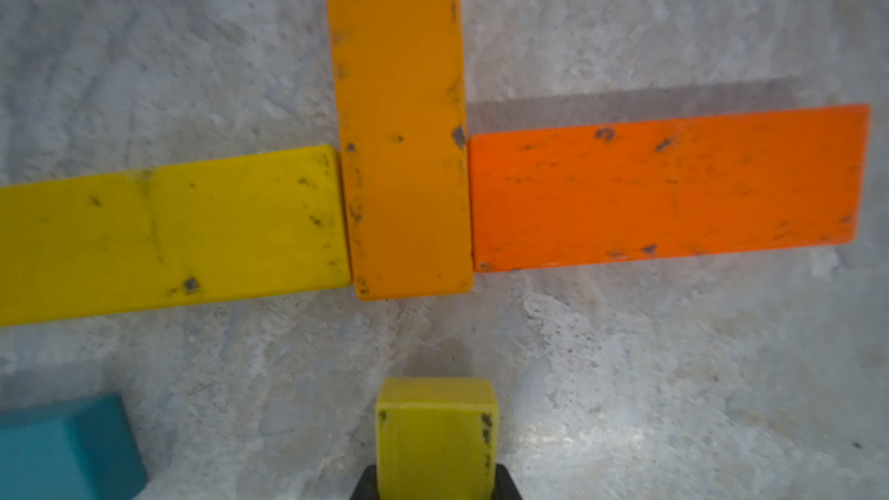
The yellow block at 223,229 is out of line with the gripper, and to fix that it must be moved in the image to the right.
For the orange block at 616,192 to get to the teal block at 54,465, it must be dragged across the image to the left.
